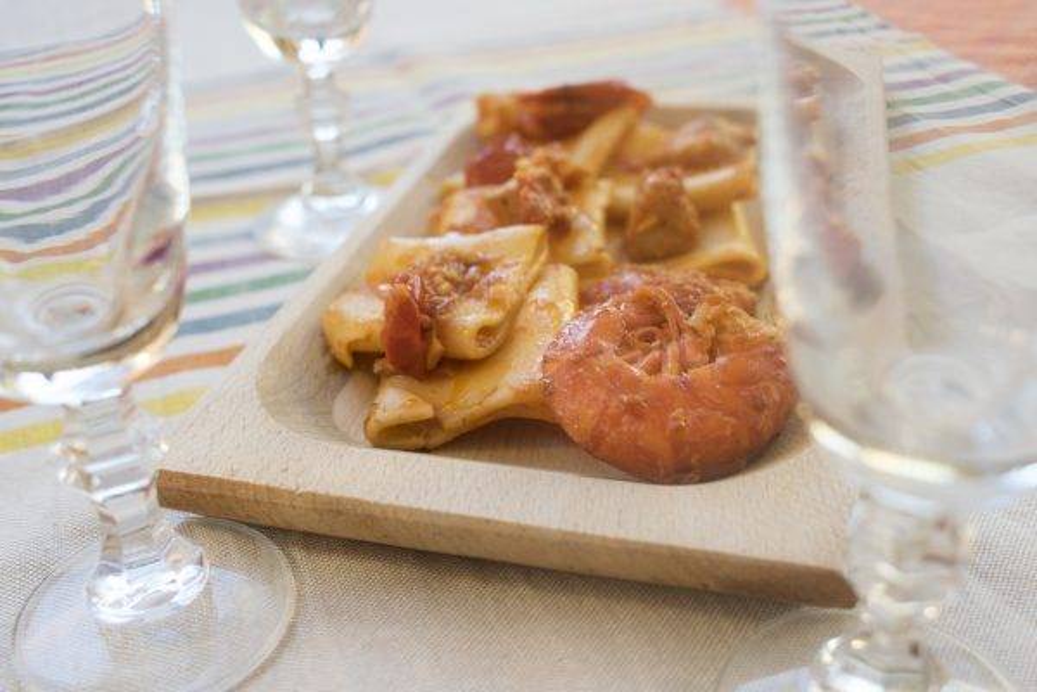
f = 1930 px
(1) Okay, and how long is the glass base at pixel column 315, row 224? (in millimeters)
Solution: Probably 51 mm.
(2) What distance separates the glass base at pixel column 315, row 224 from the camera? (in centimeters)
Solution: Estimated at 77.2 cm.
